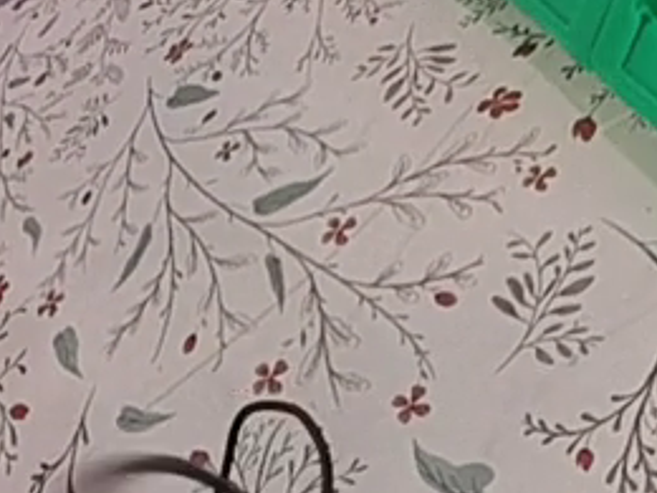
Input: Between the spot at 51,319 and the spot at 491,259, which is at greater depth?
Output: the spot at 51,319
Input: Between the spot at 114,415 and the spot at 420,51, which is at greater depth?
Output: the spot at 420,51
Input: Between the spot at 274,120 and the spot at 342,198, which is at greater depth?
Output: the spot at 274,120
